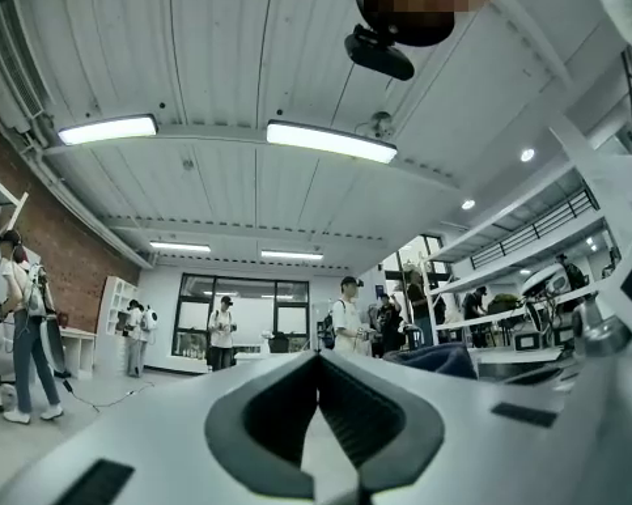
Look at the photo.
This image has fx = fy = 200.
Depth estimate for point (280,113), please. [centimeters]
162.2 cm.

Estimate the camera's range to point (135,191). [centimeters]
233.3 cm.

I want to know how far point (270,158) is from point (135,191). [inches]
89.5 in.

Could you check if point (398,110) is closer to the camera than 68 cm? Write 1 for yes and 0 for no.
0

